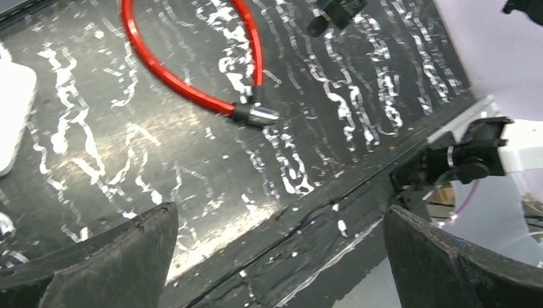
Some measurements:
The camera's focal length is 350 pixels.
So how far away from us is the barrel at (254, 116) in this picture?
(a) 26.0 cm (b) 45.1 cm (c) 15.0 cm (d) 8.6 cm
(b) 45.1 cm
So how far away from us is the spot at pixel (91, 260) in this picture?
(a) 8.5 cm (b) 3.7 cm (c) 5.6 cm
(a) 8.5 cm
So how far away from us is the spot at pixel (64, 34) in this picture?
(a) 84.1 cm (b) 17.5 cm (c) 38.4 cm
(c) 38.4 cm
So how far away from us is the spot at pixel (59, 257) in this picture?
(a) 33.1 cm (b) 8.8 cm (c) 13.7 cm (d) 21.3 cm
(b) 8.8 cm
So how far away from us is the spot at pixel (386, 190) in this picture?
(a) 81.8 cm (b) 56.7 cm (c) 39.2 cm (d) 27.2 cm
(b) 56.7 cm
